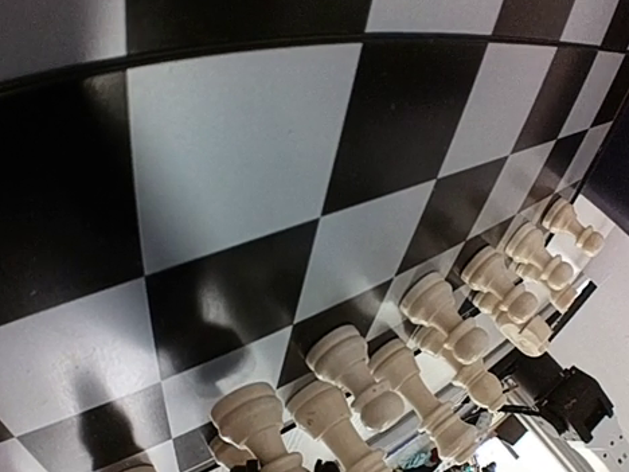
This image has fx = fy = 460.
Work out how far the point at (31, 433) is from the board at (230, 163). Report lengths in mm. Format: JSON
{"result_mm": 64}
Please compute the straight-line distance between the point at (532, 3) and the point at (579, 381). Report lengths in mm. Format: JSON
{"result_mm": 571}
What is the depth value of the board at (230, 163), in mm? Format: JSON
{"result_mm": 59}
